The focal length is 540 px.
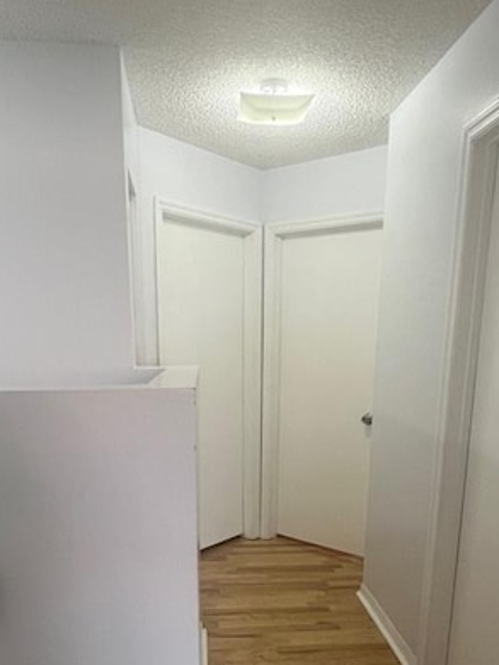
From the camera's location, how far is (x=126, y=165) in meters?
2.34

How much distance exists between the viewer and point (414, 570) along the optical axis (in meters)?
2.02

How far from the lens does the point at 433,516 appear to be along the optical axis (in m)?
1.90

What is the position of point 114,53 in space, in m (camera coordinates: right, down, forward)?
(-0.47, -0.91, 2.26)

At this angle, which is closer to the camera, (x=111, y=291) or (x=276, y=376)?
(x=111, y=291)

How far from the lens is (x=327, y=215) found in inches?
134

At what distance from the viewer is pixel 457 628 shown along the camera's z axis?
1792mm

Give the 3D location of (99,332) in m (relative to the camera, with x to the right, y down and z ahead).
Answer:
(-0.58, 0.04, 2.18)

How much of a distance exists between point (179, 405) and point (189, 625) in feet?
1.90

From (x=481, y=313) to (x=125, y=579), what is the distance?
142 cm

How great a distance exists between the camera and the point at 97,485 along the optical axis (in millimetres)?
1258

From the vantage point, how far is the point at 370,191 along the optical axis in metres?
3.23

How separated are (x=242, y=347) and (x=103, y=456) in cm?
238

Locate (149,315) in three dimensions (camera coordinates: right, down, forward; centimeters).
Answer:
(-51, -3, 289)

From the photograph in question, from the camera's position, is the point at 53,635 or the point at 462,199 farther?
the point at 462,199

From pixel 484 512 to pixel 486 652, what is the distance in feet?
1.55

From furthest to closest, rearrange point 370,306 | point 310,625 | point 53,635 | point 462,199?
1. point 370,306
2. point 310,625
3. point 462,199
4. point 53,635

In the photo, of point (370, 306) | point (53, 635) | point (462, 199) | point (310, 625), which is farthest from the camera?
point (370, 306)

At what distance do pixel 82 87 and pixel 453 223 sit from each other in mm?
1398

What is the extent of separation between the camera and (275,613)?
8.05 ft

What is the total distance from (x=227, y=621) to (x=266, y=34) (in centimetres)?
234

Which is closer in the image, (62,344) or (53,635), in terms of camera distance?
(53,635)

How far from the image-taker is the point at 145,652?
4.10 ft
